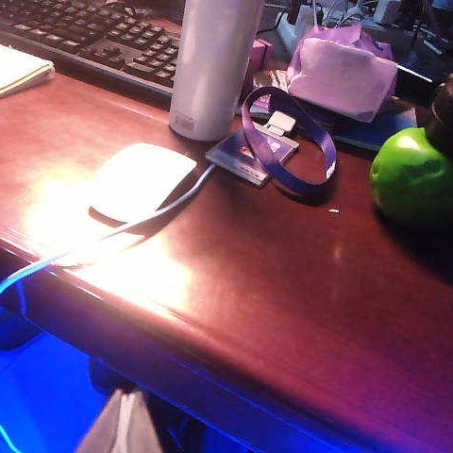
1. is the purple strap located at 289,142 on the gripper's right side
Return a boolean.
True
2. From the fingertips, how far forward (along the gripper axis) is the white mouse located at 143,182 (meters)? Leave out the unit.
0.238
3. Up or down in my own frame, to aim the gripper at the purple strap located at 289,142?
down
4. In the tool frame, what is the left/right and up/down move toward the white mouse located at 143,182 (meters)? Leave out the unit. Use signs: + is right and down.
(-0.013, 0.049)
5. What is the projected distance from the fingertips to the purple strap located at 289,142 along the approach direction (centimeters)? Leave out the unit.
36.6
